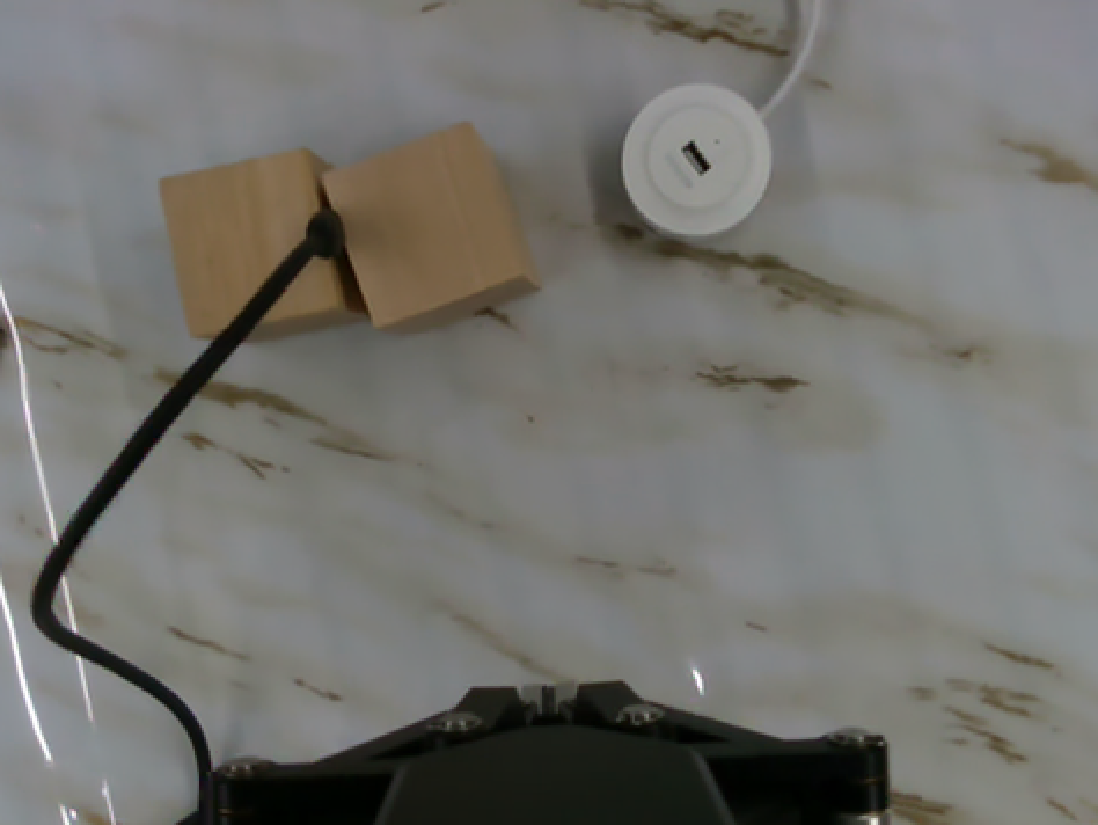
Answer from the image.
[INFO] the white plug depth from viewpoint: 16.4 inches
[INFO] required jaw opening for the white plug: 2.3 inches
